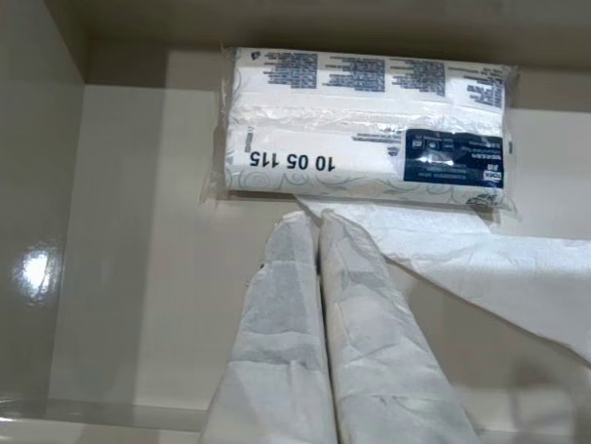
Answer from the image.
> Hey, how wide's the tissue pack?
4.1 inches.
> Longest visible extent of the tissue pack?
7.8 inches.
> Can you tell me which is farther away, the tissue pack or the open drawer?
The tissue pack.
